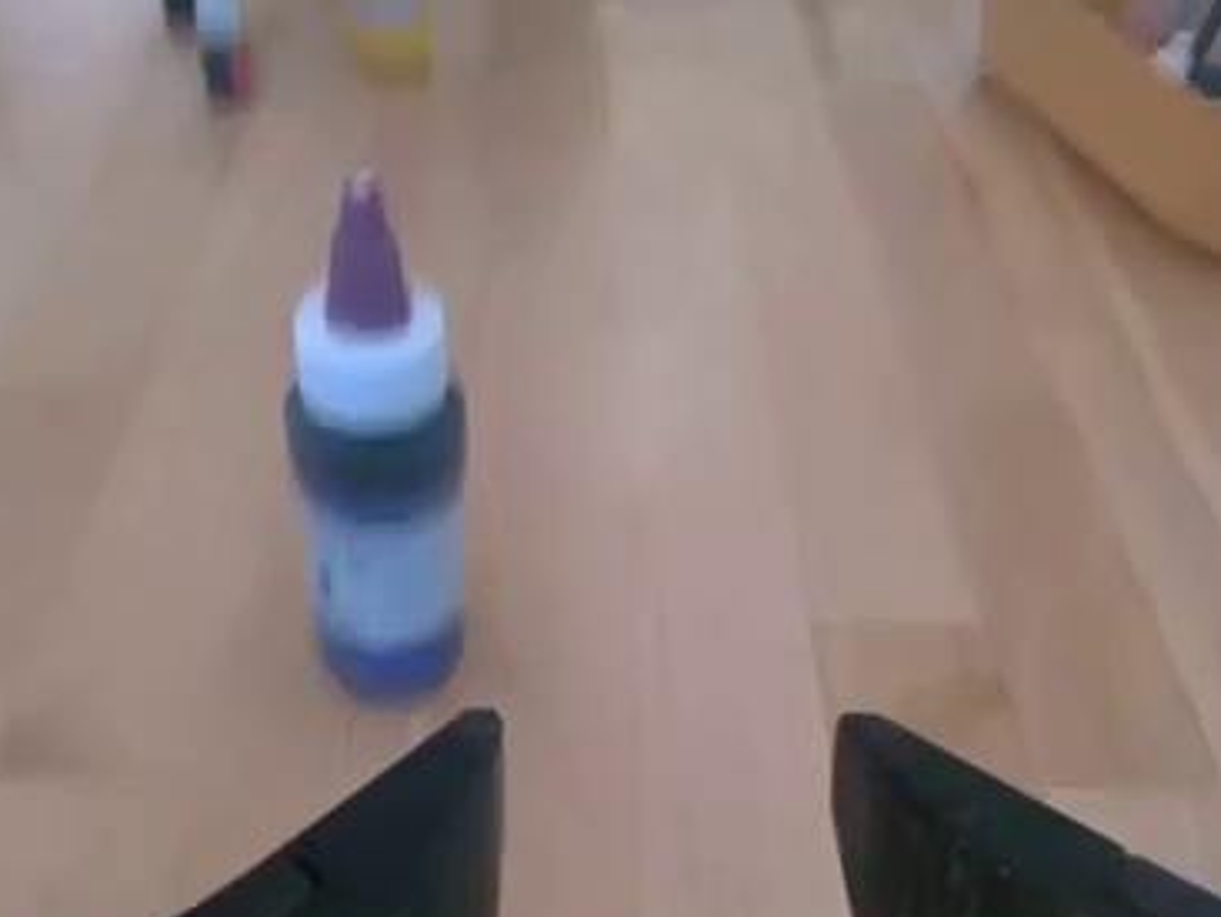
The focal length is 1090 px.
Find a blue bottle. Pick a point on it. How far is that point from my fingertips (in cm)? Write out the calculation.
Where the fingertips would meet: at (674, 778), depth ≈ 10.9 cm
Blue bottle: at (375, 411), depth ≈ 18.9 cm
Ahead = object depth − fingertip depth = 18.9 − 10.9 = 8.0 cm
Right of the fingertips ≈ -4.4 cm
Down from the fingertips ≈ -5.0 cm
Distance = √(ahead² + right² + down²) = √(8.0² + (-4.4)² + (-5.0)²) = 10.4 cm
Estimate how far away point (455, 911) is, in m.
0.08
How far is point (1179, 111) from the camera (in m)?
0.37
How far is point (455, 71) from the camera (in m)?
0.45
